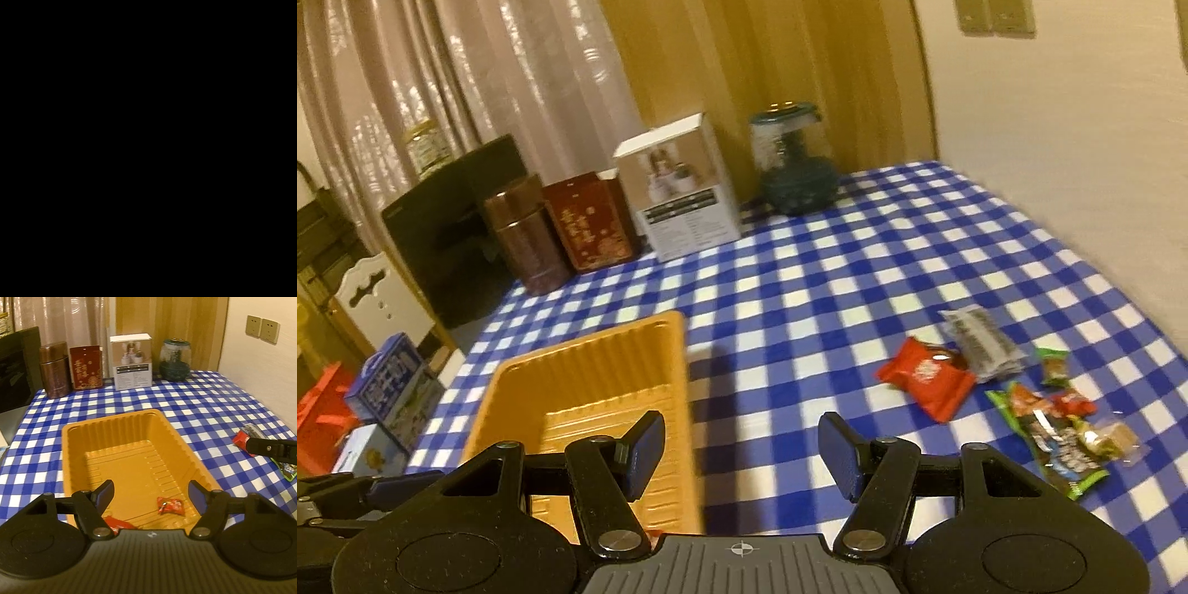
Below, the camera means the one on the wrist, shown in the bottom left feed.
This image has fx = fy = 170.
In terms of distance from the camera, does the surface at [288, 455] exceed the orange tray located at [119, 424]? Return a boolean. false
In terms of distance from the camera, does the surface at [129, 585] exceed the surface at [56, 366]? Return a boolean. false
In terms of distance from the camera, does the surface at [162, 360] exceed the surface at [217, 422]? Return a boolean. true
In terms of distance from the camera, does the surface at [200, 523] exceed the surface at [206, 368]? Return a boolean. false
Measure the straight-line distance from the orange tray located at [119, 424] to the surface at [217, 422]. approx. 27.3 cm
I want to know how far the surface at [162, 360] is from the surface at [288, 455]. approx. 58.6 cm
